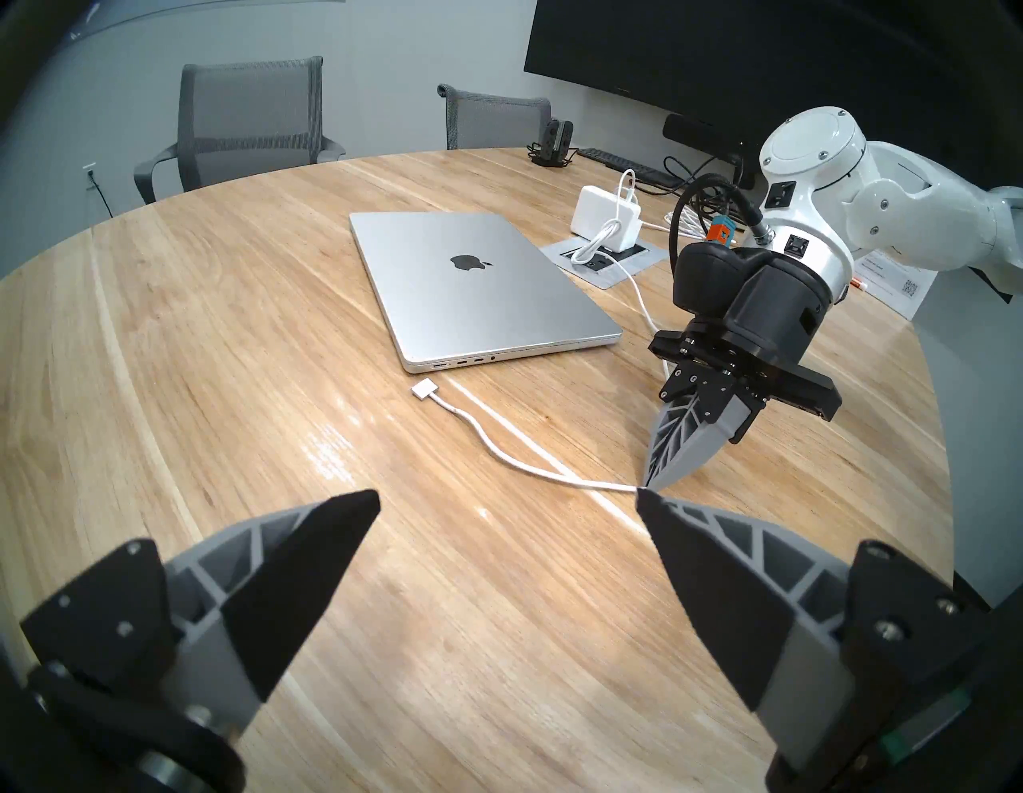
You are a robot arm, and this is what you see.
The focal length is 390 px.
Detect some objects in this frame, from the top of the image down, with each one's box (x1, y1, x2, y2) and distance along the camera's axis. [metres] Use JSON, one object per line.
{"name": "gray mesh chair", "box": [134, 56, 345, 204], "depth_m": 0.982}
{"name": "gray mesh chair", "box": [437, 84, 551, 150], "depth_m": 1.015}
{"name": "black keyboard", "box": [577, 148, 685, 190], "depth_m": 1.090}
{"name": "white power adapter", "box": [571, 185, 642, 253], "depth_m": 0.559}
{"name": "silver laptop", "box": [350, 212, 622, 373], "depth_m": 0.383}

